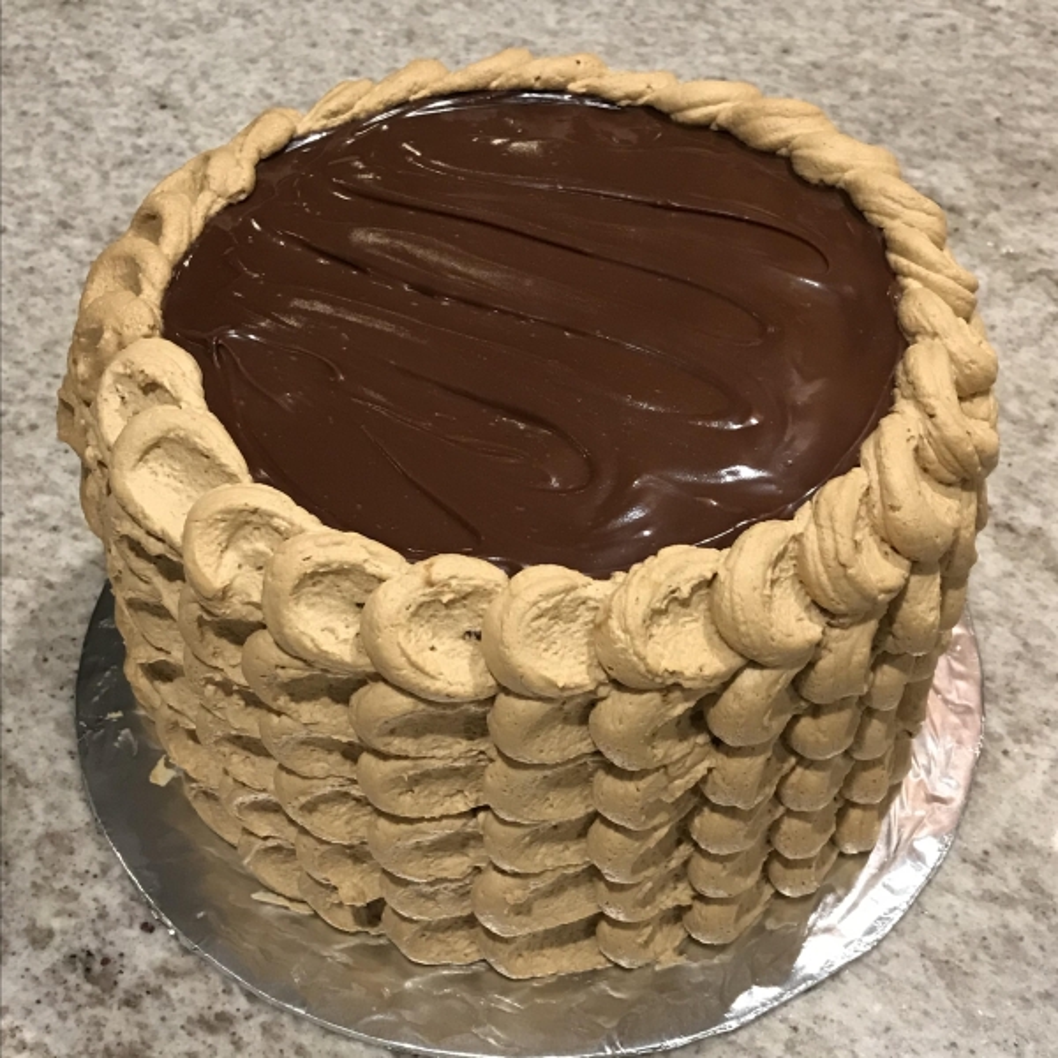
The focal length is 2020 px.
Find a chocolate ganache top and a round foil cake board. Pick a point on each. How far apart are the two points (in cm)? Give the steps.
Chocolate ganache top: pixel (538, 330), depth ≈ 49.0 cm
Round foil cake board: pixel (478, 991), depth ≈ 50.8 cm
Difference across the image ≈ 16.5 cm
Depth difference = 50.8 - 49.0 = 1.8 cm
Total distance = √(difference across the image² + depth difference²) = √(16.5² + 1.8²) = 16.6 cm
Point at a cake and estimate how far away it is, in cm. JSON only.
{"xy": [538, 501], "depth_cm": 45.5}
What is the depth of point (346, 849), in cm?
49.5
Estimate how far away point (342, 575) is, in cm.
43.9
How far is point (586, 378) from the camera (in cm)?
47.8
